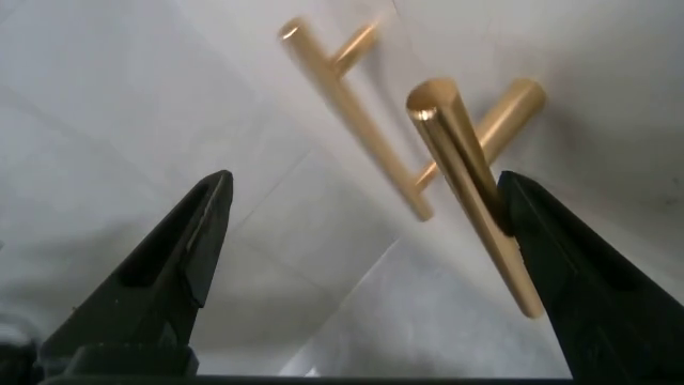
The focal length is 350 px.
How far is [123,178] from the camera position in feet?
1.766

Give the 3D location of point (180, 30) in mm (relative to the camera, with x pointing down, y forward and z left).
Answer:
(-223, 479, 220)

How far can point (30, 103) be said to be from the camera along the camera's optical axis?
0.446 meters

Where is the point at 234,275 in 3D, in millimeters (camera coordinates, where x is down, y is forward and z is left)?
(170, 701, 211)

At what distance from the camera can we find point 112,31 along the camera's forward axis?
17.68 inches

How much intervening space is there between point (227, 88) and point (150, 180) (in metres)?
0.192

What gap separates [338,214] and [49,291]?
0.517 m

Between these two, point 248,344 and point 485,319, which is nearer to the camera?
point 485,319

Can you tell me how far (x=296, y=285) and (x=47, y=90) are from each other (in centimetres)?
55.9

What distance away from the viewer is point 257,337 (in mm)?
796

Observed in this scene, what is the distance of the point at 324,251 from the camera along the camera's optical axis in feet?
2.575

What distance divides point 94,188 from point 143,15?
0.871 ft

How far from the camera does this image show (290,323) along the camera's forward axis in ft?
2.700

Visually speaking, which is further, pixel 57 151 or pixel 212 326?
pixel 212 326

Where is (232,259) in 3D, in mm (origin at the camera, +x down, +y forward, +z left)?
(134, 684, 210)

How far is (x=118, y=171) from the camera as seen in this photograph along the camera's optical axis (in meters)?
0.530

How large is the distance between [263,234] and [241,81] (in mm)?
299

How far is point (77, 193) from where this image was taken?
51.6 centimetres

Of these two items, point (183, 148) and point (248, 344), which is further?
point (248, 344)

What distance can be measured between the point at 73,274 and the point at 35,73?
31.2 cm

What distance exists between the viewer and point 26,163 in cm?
47.0
